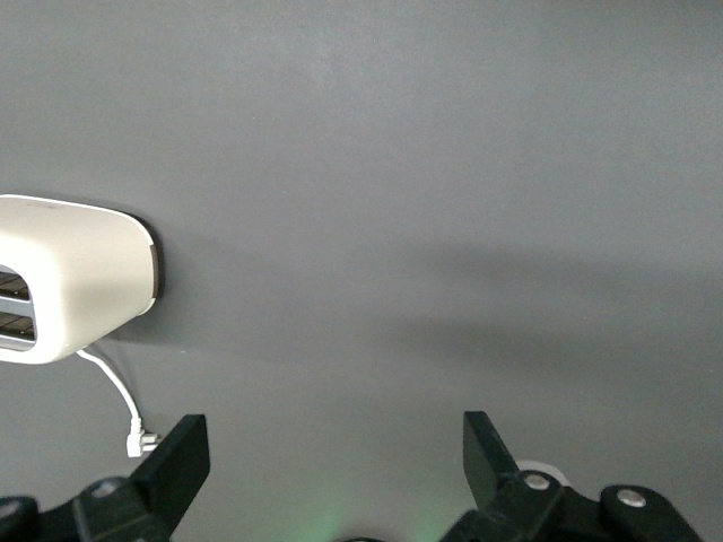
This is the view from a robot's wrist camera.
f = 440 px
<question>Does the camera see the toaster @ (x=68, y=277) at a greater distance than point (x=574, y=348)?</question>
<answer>No.</answer>
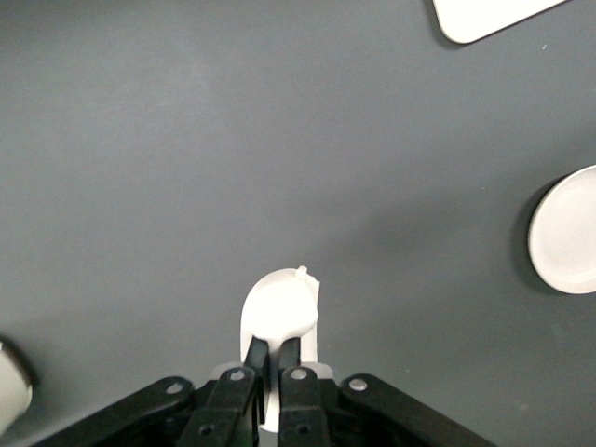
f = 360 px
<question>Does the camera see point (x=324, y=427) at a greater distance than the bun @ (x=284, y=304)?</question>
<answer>No.</answer>
